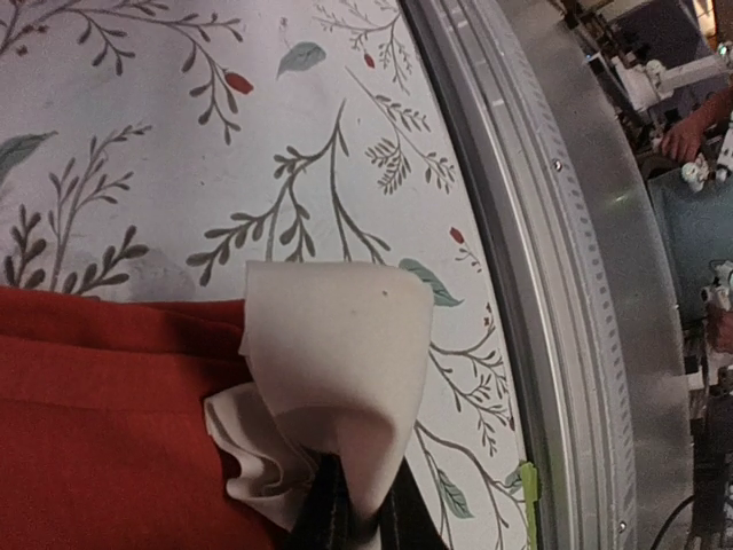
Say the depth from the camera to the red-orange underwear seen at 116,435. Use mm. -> 63 mm.
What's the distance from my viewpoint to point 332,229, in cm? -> 12 cm.
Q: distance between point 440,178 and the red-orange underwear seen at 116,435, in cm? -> 15 cm.
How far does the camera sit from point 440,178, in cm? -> 16 cm.
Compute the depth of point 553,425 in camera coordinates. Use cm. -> 18 cm.
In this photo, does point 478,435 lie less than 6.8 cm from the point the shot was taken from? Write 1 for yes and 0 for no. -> 0
